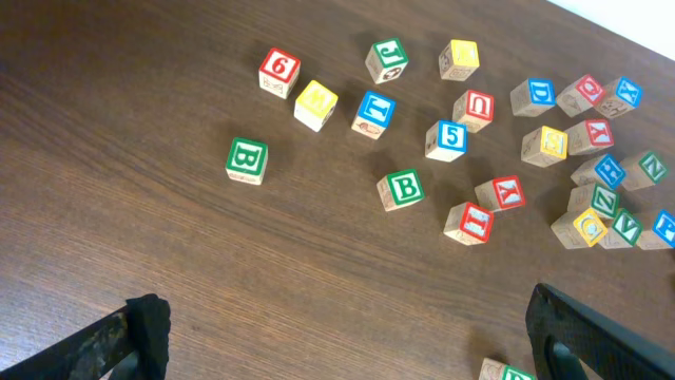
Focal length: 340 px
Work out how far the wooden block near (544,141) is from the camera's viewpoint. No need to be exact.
Roughly 357 millimeters.
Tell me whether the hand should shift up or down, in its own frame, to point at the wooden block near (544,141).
Down.
